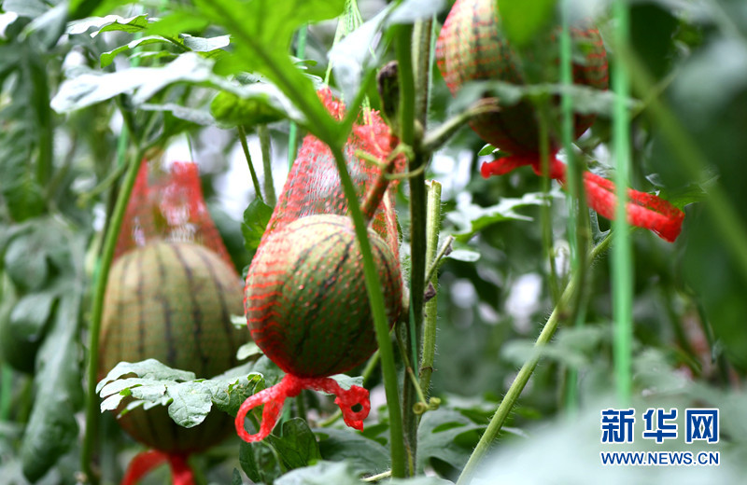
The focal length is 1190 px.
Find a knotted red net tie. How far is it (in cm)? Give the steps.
Position in the image: (603, 195)
Edge pixels: (487, 161), (682, 225)
Span in the image = sqrt((682 - 487)^2 + (225 - 161)^2) = 205 px
True span: about 16.6 cm
Distance from the camera = focal length * true span / span in the image = 1190 * 16.6 / 205 = 96.4 cm
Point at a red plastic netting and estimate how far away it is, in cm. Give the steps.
Position in the image: (314, 201)
Edge pixels: (263, 436), (342, 103)
Span in the image = sqrt((342 - 263)^2 + (436 - 103)^2) = 342 px
True span: about 31.3 cm
Distance from the camera = focal length * true span / span in the image = 1190 * 31.3 / 342 = 108.9 cm
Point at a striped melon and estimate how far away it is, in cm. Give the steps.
Position in the image: (172, 329)
Edge pixels: (168, 243), (177, 450)
Span in the image = sqrt((177 - 168)^2 + (450 - 243)^2) = 207 px
True span: about 24.3 cm
Distance from the camera = focal length * true span / span in the image = 1190 * 24.3 / 207 = 139.7 cm
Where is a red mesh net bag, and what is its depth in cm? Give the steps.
Position in the image: (322, 271)
Edge pixels: (263, 436), (367, 112)
Span in the image = sqrt((367 - 263)^2 + (436 - 112)^2) = 340 px
True span: about 28.1 cm
Distance from the camera = focal length * true span / span in the image = 1190 * 28.1 / 340 = 98.3 cm
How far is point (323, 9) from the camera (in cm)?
85.7
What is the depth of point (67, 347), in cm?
157.9
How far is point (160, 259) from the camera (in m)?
1.446
